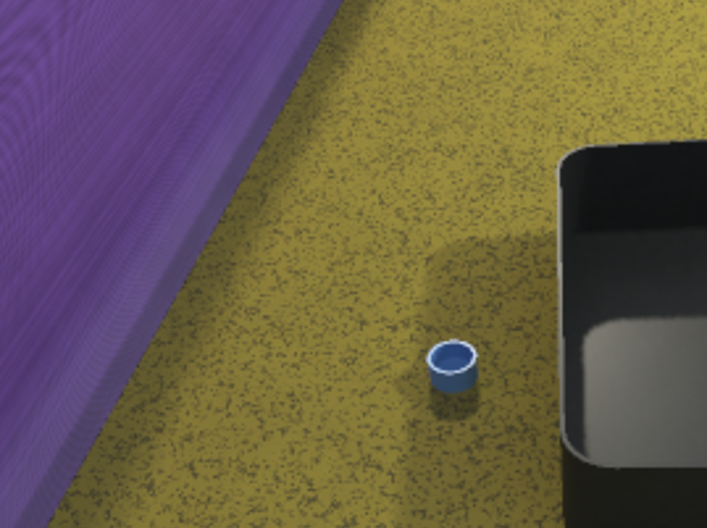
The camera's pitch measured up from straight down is 54°.
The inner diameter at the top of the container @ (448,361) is 28 millimeters.
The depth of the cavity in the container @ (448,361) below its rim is 13 millimeters.
